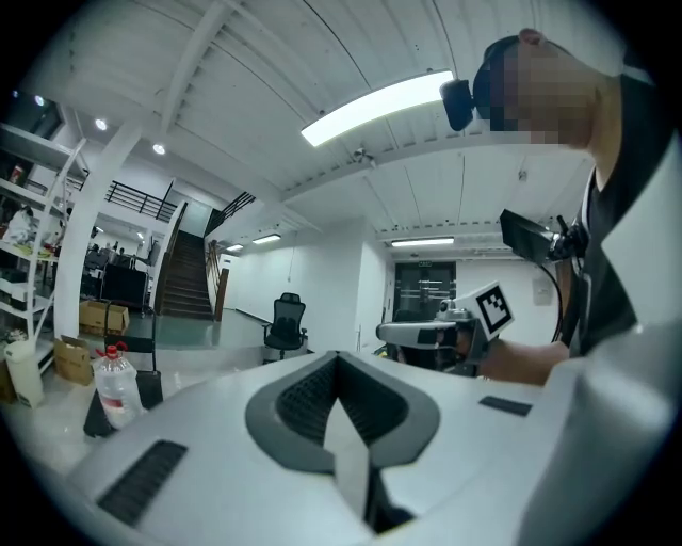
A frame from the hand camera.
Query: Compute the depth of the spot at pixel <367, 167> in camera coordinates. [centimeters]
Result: About 167.8 cm.
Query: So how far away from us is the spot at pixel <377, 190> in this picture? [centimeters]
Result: Looks like 227.7 cm.
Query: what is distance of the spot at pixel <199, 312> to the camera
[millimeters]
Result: Depth: 3027 mm.
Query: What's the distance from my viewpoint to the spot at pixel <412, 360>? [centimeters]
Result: The spot at pixel <412, 360> sits about 21.5 cm away.
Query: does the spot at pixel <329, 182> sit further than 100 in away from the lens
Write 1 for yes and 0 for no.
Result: 0
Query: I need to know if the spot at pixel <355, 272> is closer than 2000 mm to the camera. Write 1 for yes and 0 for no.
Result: 0
